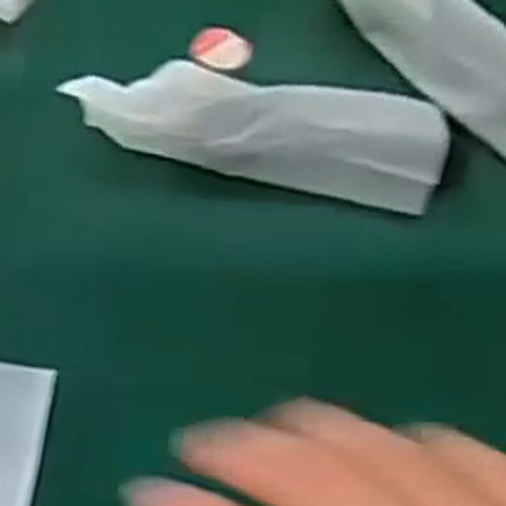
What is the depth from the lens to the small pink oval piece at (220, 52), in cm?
49.7
